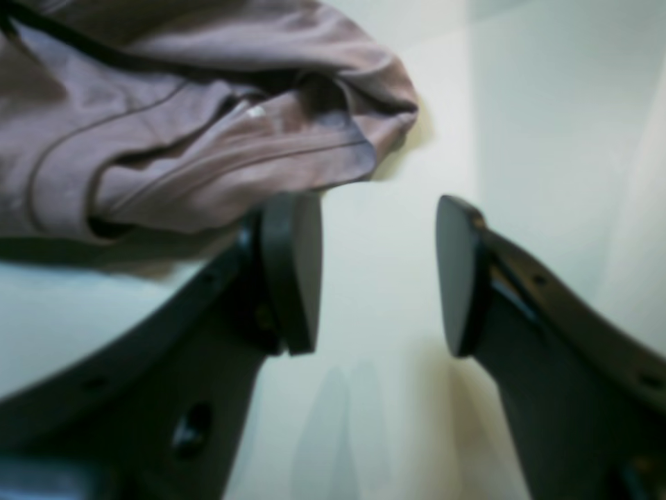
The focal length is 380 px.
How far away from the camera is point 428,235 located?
0.181 metres

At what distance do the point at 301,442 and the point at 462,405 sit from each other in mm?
69

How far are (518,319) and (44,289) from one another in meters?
0.183

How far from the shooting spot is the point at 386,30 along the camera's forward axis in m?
0.213

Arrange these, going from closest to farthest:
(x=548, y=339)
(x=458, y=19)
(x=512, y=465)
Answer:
(x=548, y=339)
(x=512, y=465)
(x=458, y=19)

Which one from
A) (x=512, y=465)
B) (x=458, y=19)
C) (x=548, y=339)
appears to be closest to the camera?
(x=548, y=339)

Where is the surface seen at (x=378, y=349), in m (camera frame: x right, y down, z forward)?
(0.020, 0.044, 0.165)

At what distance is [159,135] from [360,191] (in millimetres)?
93

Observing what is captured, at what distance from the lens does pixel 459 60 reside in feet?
0.687

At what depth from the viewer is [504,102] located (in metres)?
0.203

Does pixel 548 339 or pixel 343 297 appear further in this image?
pixel 343 297

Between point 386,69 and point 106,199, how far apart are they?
5.08 inches

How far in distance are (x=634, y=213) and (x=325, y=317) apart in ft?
0.570

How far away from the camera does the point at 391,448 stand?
6.07 inches

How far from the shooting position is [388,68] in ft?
0.574

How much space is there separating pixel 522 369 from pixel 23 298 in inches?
7.46

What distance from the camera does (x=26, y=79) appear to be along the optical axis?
172mm

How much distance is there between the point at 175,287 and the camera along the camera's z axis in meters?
0.171

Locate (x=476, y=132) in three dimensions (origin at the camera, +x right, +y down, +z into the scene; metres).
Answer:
(0.078, -0.063, 0.197)

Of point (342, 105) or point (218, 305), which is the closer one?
point (218, 305)

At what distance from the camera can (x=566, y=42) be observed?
0.710 ft

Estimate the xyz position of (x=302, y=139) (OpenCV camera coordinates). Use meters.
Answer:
(-0.014, -0.052, 0.181)

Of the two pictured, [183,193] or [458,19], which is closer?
[183,193]
